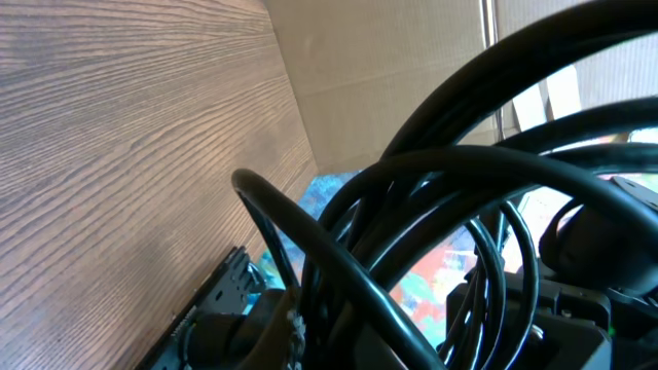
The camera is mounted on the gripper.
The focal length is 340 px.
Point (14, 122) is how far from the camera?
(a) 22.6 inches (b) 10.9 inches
b
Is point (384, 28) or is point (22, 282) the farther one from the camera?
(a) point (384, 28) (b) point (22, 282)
a
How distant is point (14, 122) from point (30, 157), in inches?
1.2 inches
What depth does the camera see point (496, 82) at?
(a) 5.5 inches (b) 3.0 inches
b
